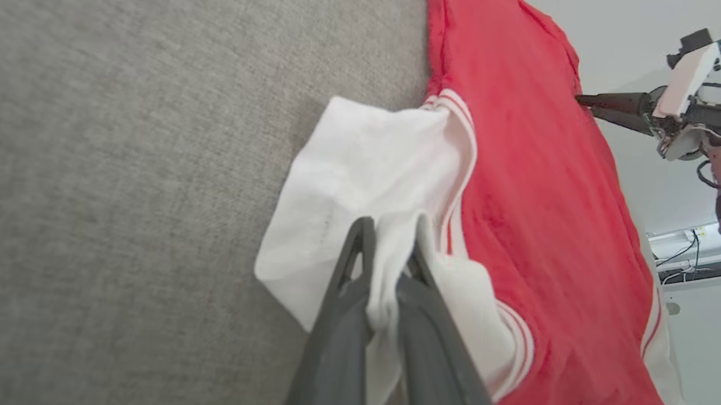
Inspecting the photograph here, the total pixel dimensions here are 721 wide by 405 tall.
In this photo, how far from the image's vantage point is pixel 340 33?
0.479ft

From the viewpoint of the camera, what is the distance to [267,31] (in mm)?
124

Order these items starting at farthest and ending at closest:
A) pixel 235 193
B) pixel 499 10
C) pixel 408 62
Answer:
pixel 499 10
pixel 408 62
pixel 235 193

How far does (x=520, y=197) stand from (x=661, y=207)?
4.468ft

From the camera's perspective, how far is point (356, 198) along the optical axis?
0.400ft

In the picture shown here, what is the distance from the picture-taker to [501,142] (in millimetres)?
202

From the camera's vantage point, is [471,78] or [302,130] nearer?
[302,130]

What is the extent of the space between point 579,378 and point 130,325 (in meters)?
0.226

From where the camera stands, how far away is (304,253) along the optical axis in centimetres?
11.5

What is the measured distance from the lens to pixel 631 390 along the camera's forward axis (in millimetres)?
266

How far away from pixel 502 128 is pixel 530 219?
54mm

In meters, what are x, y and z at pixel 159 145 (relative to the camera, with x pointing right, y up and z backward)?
(-0.051, 0.015, -0.099)

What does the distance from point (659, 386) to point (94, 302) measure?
1.390ft

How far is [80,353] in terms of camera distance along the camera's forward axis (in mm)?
86

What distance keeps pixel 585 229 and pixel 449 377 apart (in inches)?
10.28

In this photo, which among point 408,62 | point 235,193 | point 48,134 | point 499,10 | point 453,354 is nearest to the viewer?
point 453,354

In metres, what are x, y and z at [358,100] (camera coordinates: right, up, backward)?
(-0.001, 0.039, -0.144)

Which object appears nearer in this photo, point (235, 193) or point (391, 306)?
point (391, 306)

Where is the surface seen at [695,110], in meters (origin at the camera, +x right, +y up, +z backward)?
(0.285, 0.077, -0.300)

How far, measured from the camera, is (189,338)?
0.325 ft

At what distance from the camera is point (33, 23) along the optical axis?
8.5 centimetres

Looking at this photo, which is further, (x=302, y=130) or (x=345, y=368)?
(x=302, y=130)

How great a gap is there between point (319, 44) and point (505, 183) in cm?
11.7
